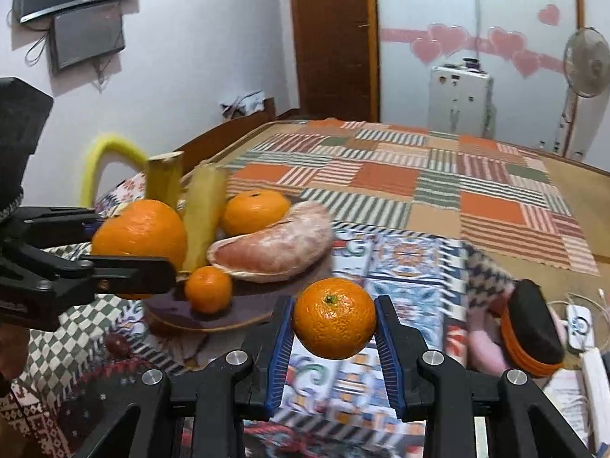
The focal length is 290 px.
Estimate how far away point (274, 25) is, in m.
2.122
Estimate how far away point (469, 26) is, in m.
1.346
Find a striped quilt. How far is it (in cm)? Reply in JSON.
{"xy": [431, 179], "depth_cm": 78.7}
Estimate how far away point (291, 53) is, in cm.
242.4
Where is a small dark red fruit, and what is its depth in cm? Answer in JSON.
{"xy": [118, 346], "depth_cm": 17.2}
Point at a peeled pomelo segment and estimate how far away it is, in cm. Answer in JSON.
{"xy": [270, 241], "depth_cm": 22.0}
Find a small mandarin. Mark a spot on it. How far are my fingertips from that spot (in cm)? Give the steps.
Where the fingertips would meet: pixel (333, 314), depth ≈ 12.9 cm
Small mandarin: pixel (335, 317), depth ≈ 9.9 cm
Ahead = object depth - fingertip depth = 9.9 - 12.9 = -3.0 cm
Right of the fingertips ≈ 0.0 cm
Down from the fingertips ≈ -0.7 cm
Straight-line distance = √(ahead² + right² + down²) = √((-3.0)² + 0.0² + (-0.7)²) = 3.1 cm
